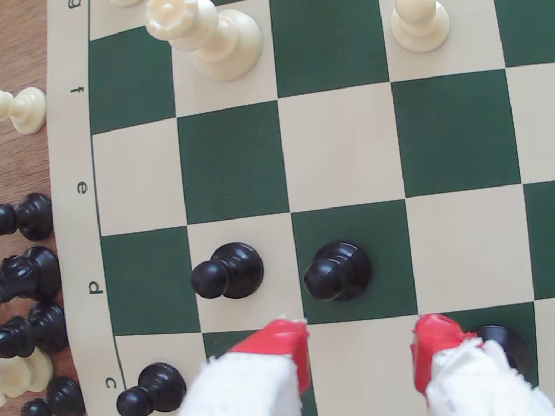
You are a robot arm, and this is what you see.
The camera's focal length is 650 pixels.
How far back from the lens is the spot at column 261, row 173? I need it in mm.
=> 213
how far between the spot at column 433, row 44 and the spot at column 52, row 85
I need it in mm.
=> 145
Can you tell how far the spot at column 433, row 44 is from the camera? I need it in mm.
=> 192
